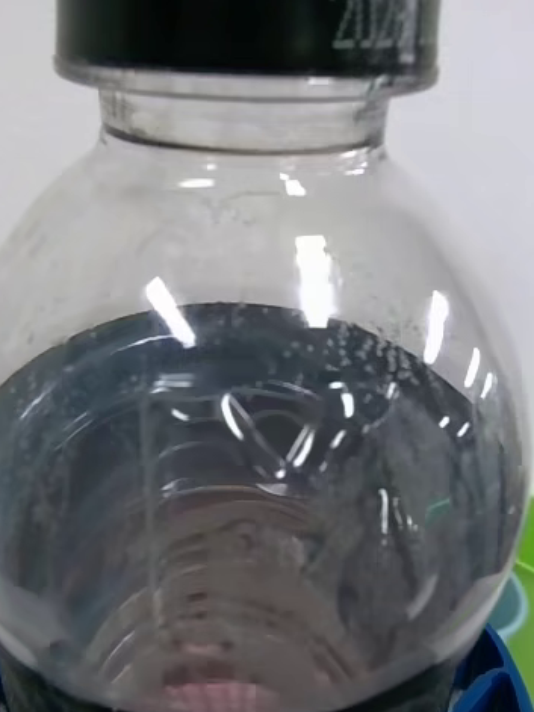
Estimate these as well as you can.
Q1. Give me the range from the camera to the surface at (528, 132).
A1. 45.8 centimeters

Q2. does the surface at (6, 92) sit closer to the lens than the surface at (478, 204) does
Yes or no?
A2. yes

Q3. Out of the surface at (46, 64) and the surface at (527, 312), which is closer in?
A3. the surface at (46, 64)

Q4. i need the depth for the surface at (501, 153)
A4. 45.4 centimeters

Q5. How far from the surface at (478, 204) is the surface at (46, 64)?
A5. 31.6 centimeters

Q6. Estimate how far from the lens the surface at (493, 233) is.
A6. 47.5 centimeters

